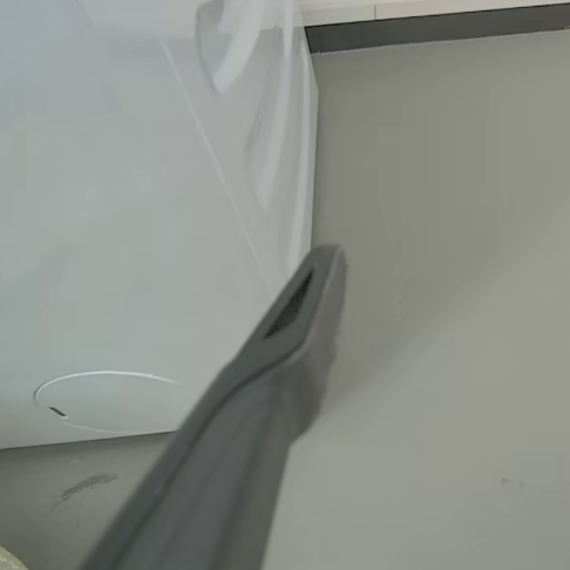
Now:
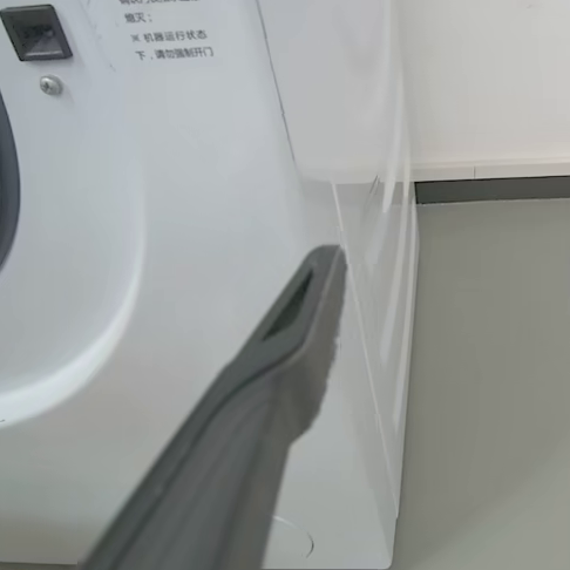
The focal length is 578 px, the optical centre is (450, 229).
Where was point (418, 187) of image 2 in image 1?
[309, 32]
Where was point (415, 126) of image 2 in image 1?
out of view
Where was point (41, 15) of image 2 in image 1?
out of view
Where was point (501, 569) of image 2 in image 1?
[412, 408]
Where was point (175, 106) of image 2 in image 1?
out of view
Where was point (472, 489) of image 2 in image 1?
[380, 336]
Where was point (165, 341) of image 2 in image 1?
out of view
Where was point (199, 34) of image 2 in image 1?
out of view
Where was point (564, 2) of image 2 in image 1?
out of view
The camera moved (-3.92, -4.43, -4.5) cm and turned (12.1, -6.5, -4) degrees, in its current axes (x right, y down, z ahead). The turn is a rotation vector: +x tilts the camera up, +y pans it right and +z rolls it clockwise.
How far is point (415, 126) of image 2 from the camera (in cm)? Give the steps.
In image 1: out of view, so can't triangulate
Depth by eye ≈ 92.2 cm
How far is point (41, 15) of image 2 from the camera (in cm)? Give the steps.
In image 1: out of view, so can't triangulate
Depth by eye ≈ 23.3 cm
